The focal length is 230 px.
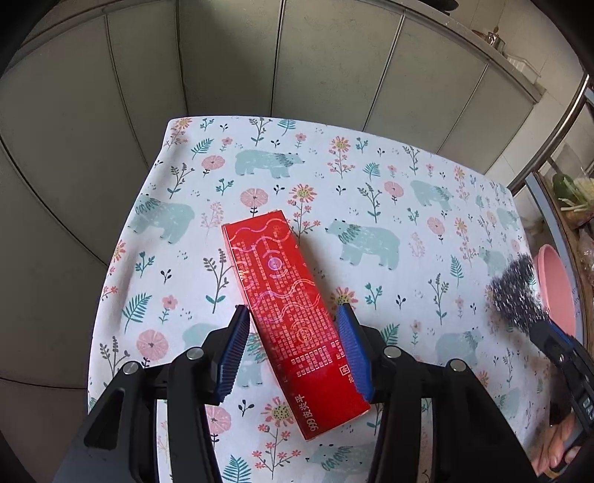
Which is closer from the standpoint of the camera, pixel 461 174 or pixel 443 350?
pixel 443 350

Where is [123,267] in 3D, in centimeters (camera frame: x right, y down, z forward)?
(-12.7, 1.1, 13.5)

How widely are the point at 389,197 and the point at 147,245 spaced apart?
0.708ft

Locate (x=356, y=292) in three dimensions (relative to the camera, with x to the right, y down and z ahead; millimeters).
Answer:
(44, 28, 157)

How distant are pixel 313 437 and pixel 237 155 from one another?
0.23 meters

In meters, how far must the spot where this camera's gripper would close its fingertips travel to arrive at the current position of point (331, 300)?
0.03

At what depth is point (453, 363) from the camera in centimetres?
6.3

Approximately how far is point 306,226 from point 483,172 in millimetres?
1329

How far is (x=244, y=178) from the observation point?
0.626ft

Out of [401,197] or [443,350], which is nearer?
[443,350]

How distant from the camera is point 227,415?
109mm

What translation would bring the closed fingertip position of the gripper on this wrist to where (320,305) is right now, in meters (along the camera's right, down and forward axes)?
(0.014, -0.006, -0.008)

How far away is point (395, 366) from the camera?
0.07 m

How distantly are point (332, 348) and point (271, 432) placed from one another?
0.07 meters

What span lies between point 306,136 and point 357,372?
0.723ft

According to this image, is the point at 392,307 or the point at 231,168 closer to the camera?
the point at 392,307

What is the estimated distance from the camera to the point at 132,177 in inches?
21.65

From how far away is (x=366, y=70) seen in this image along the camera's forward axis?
60.4 cm

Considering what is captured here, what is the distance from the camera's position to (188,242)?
158mm

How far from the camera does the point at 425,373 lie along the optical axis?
0.07 meters

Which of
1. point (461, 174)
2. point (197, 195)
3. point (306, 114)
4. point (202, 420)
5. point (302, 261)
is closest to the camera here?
point (202, 420)

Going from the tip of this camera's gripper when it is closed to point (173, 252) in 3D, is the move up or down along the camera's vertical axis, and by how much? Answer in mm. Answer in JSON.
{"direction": "up", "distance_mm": 35}

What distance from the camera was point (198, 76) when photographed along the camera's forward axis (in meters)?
0.64

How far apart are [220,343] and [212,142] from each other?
0.20 meters

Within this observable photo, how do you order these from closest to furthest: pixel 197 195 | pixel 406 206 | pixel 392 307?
pixel 392 307 < pixel 197 195 < pixel 406 206

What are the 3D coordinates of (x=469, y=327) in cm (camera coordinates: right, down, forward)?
(15.7, 6.7, 15.5)

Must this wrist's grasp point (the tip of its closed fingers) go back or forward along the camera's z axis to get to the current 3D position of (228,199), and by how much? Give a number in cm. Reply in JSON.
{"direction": "forward", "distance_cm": 4.8}
